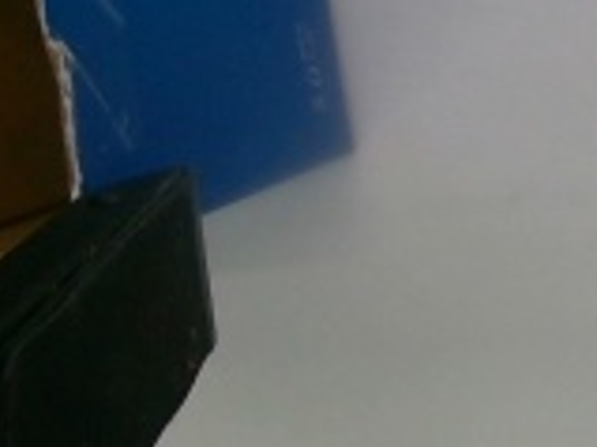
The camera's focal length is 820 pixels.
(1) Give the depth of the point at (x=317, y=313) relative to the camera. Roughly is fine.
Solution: ~36 centimeters.
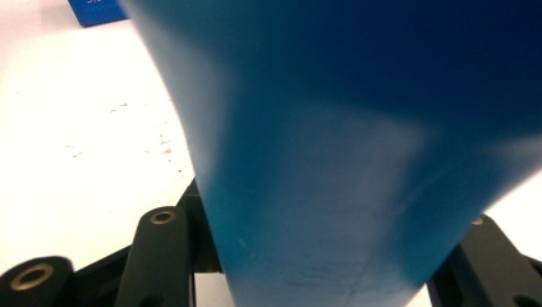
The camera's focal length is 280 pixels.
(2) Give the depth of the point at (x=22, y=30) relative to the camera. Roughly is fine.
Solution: ~35 centimeters.
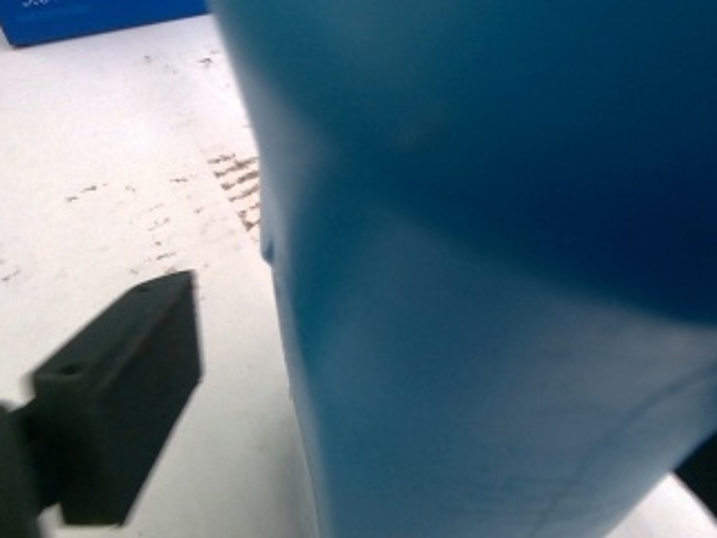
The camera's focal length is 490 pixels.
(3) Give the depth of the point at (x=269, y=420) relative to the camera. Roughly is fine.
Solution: ~17 centimeters.
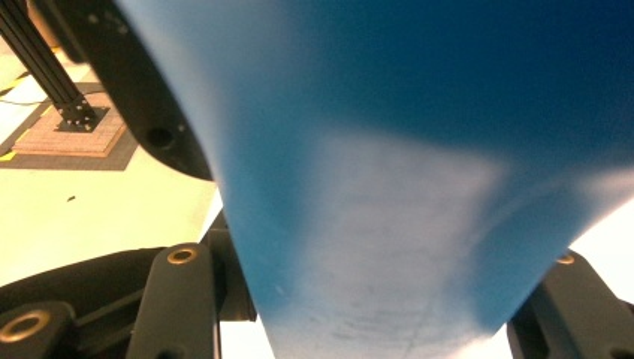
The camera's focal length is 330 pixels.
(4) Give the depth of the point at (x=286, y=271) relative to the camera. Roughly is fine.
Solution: ~6 centimeters.
